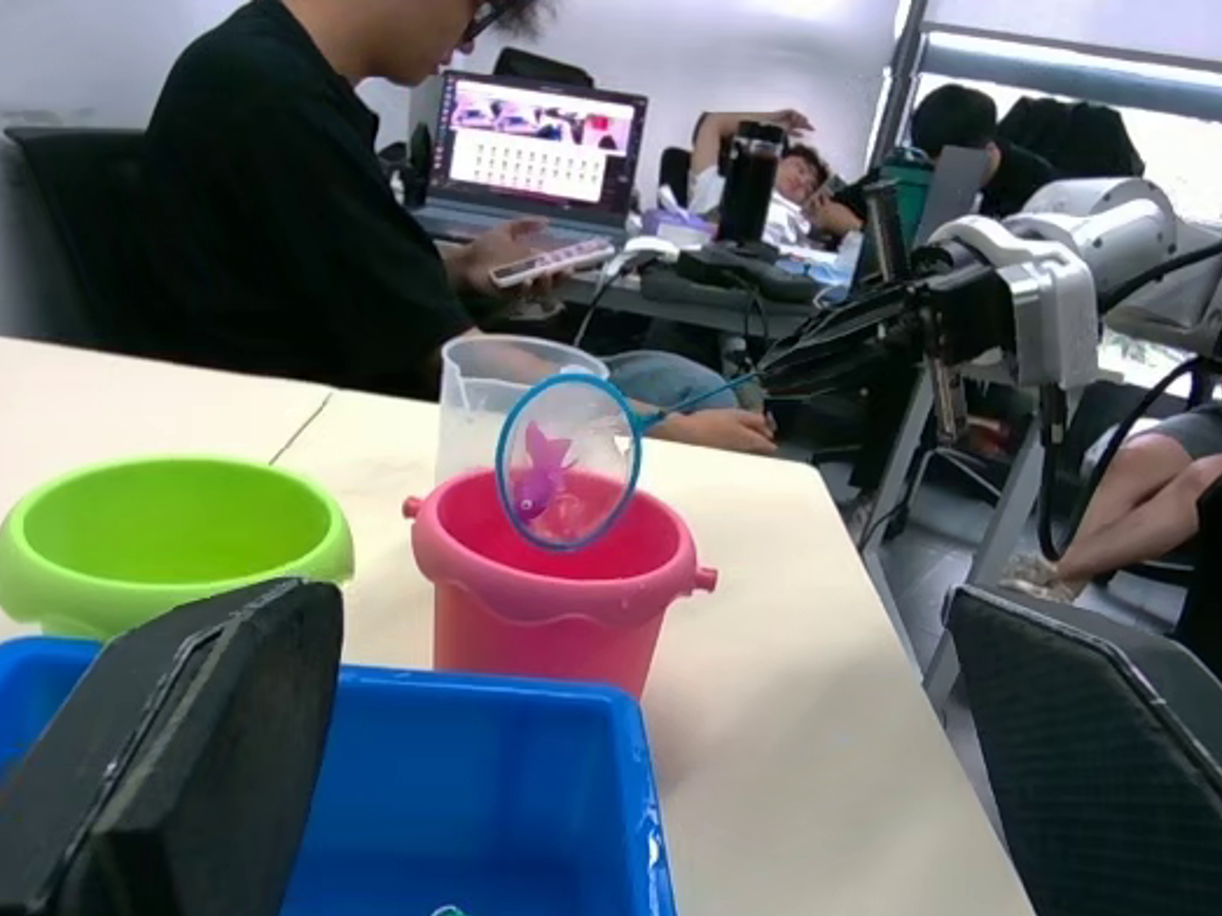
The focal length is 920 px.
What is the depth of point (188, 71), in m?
0.876
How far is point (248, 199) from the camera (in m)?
0.889
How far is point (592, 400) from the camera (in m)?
0.386
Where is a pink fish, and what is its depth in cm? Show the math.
Location: (540, 480)
Edge pixels: (532, 519), (548, 438)
Apparent span = sqrt((548 - 532)^2 + (519 - 438)^2) = 83 px
Physical span ≈ 3.6 cm
Distance from the camera = focal length * physical span / apparent span = 920 * 3.6 / 83 = 39.9 cm
